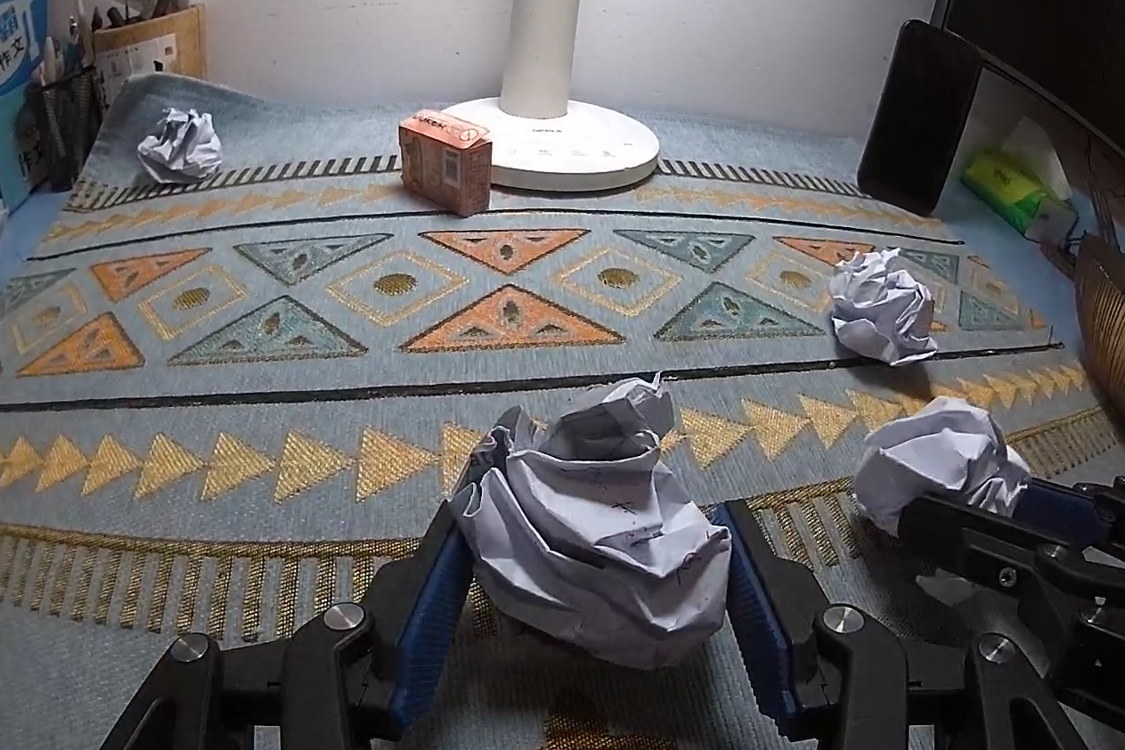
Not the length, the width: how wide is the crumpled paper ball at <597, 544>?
4.6 cm

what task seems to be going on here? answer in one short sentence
the grippers seem to be picking up crumpled paper to tidy the desk.

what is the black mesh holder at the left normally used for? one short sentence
it's used to hold pens and other stationery.

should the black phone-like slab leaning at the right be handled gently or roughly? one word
gently

